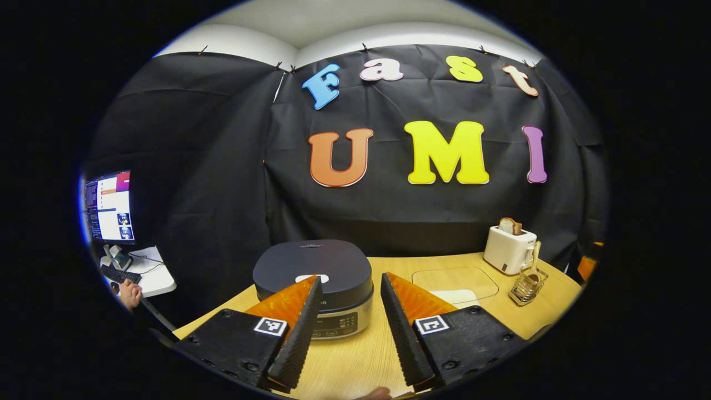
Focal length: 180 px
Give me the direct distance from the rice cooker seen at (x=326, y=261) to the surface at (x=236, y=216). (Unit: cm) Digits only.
64.9
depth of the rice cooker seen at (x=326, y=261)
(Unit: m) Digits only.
0.304
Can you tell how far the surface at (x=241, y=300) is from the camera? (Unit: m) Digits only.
0.331
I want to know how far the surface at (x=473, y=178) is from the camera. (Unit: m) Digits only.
0.544
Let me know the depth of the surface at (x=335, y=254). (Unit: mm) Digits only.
336
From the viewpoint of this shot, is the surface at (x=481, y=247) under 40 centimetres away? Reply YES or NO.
NO
